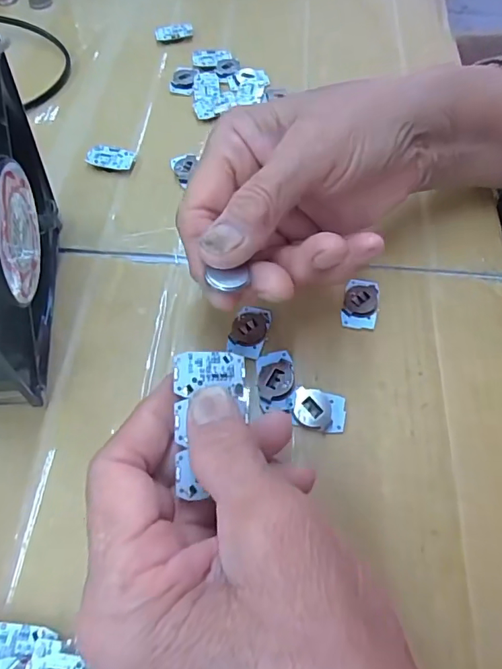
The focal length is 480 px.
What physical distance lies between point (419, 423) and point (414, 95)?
0.150 metres

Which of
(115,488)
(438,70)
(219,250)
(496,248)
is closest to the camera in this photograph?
(115,488)

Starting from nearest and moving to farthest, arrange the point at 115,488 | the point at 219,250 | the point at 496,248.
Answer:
the point at 115,488 → the point at 219,250 → the point at 496,248

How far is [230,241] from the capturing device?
0.626 feet

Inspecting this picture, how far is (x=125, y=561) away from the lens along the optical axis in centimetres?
13.7

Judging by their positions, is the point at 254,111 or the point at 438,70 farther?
the point at 438,70

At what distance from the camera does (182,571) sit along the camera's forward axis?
0.138 m

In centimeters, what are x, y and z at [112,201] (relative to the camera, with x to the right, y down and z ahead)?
(-8.6, -8.2, 28.6)

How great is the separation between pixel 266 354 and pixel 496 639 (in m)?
0.143

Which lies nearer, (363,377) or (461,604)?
(461,604)

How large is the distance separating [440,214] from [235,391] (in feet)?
0.581

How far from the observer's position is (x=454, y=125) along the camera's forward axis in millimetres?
223

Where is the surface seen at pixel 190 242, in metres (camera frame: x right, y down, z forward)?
(-0.026, -0.040, 0.204)

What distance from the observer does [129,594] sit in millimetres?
130

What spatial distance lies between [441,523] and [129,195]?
24.1 centimetres

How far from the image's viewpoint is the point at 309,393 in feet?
0.755

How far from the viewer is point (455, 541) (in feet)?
0.686

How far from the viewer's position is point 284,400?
0.227 metres

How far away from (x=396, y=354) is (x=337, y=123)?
0.117 metres

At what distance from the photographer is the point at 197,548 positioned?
0.477 ft

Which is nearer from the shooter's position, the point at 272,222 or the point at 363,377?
the point at 272,222

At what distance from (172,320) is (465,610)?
0.177 metres

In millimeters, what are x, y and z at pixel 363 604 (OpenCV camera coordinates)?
(28, 68, 129)
